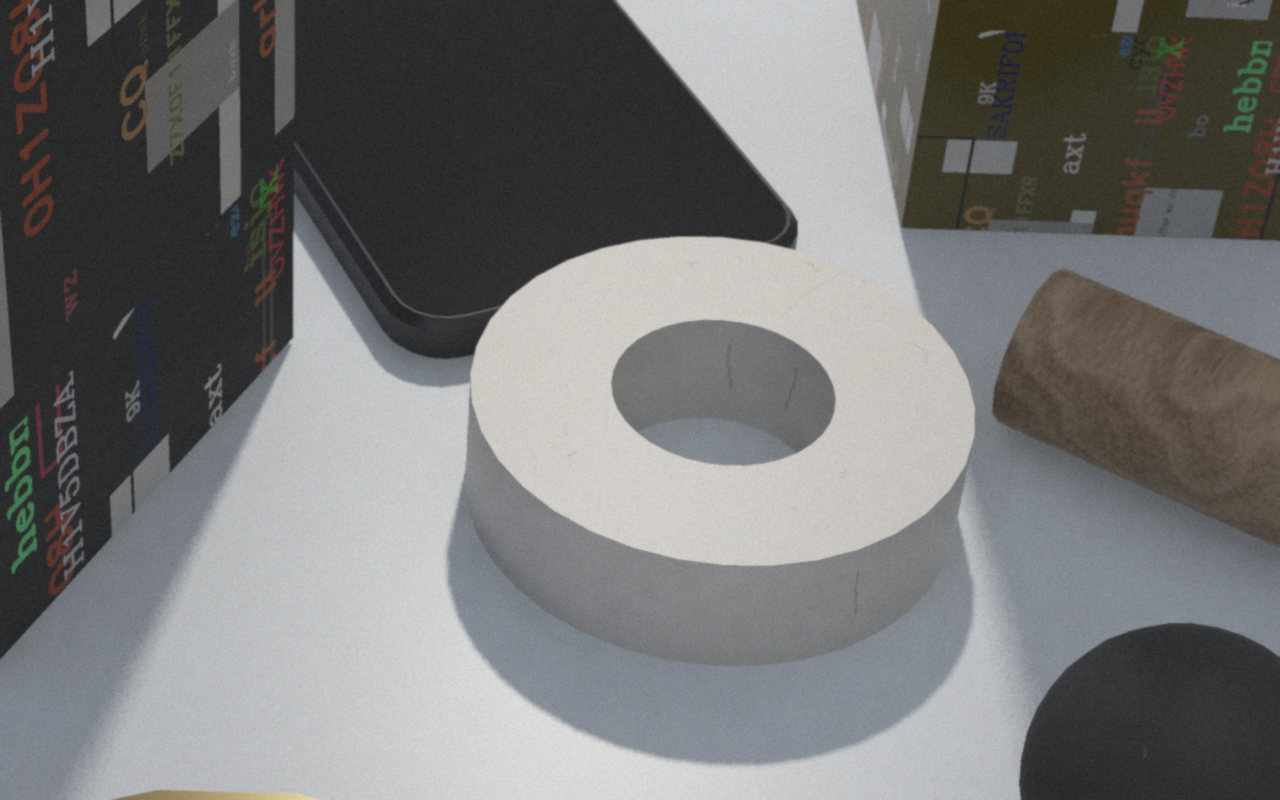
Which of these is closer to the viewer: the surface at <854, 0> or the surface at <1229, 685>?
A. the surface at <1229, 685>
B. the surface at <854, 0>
A
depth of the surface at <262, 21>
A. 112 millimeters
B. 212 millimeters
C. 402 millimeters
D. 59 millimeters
C
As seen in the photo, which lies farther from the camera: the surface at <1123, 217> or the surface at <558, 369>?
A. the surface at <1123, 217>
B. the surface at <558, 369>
A
